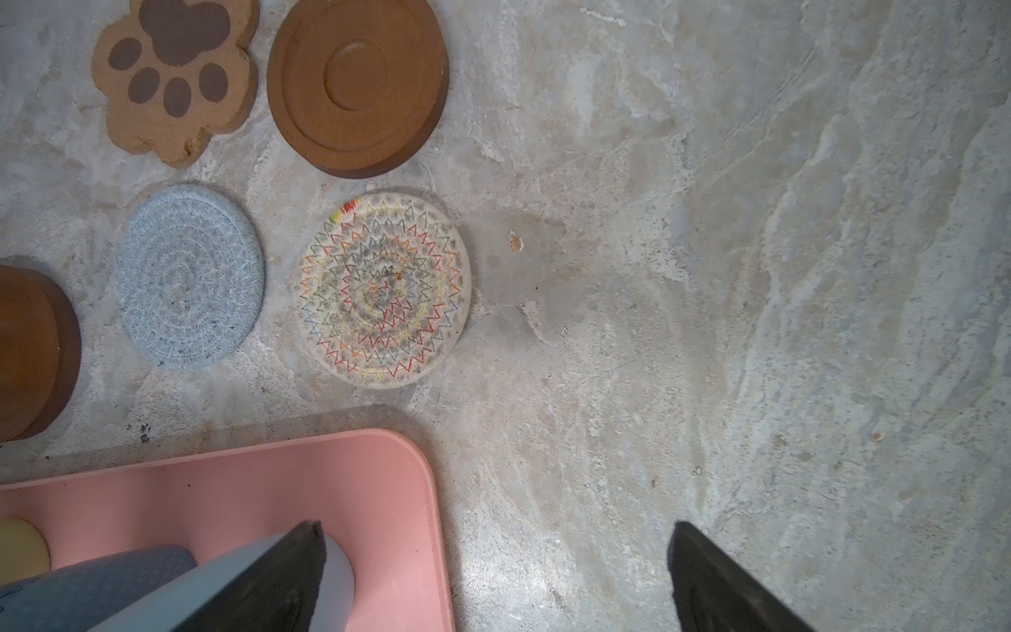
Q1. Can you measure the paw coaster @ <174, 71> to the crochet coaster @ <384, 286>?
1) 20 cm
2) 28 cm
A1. 1) 20 cm

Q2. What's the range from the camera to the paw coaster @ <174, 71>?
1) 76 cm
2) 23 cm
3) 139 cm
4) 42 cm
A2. 2) 23 cm

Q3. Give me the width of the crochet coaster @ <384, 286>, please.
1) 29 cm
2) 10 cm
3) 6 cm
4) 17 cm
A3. 2) 10 cm

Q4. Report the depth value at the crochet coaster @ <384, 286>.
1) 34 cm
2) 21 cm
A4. 2) 21 cm

